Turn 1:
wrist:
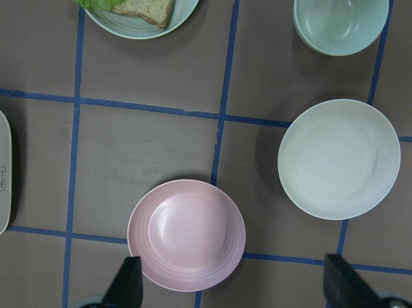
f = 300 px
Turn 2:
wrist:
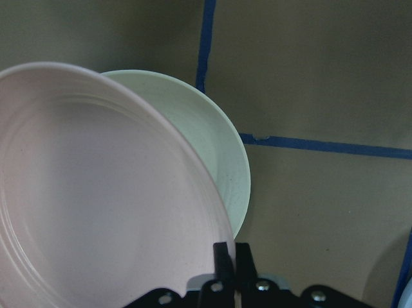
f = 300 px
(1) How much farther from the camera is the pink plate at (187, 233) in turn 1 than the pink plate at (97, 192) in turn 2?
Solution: 35.4 centimeters
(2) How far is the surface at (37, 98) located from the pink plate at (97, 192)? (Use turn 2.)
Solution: 6.4 centimeters
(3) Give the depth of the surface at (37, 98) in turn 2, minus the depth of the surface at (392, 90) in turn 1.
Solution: -32.6 centimeters
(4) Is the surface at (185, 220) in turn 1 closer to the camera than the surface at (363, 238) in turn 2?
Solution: no
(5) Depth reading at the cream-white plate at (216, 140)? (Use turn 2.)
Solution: 27.0 centimeters
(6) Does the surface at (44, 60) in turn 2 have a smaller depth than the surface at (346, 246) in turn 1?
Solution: yes
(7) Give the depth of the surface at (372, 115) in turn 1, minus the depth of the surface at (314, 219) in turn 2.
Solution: 17.1 centimeters
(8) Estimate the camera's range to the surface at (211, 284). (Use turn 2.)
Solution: 11.6 centimeters
